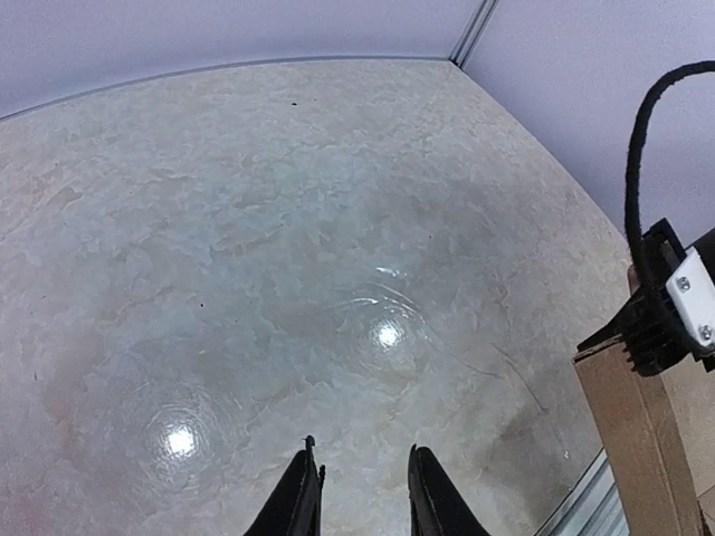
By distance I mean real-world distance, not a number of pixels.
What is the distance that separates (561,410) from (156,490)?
1.264 feet

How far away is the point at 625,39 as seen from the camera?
1.720ft

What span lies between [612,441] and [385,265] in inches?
10.60

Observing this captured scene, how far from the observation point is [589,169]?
69.2 cm

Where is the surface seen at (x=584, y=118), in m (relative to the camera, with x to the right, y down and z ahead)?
(0.453, -0.300, 0.662)

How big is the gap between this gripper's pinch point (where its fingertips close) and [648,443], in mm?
199

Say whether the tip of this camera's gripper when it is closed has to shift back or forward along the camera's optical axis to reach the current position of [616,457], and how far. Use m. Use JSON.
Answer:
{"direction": "forward", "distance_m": 0.100}

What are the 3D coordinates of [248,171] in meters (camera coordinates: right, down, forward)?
(-0.122, -0.108, 0.418)

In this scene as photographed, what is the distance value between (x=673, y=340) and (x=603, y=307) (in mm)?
407

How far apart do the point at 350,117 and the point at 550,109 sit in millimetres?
472

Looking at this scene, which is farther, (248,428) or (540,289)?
(540,289)

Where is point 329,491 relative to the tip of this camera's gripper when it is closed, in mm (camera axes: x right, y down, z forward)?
(-24, 117, 170)

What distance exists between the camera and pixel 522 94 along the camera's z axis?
759 millimetres

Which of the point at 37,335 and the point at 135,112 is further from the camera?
the point at 135,112

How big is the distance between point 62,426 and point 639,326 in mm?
369

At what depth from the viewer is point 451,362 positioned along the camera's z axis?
361mm

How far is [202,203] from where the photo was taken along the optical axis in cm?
37.6

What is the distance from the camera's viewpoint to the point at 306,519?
73mm

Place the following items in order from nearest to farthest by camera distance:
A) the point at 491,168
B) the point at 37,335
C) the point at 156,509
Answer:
1. the point at 156,509
2. the point at 37,335
3. the point at 491,168

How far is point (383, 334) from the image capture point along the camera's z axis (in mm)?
356

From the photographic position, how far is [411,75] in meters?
0.68

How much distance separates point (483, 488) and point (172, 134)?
49.7cm

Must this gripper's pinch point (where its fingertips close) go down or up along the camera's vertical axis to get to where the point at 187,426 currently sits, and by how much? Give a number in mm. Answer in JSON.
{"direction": "down", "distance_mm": 67}

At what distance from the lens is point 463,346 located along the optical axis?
37.4 cm

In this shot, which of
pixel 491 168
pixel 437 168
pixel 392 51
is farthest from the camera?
pixel 392 51

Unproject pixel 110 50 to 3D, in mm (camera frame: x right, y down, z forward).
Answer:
(-341, -299, 409)

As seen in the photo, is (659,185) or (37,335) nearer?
(37,335)
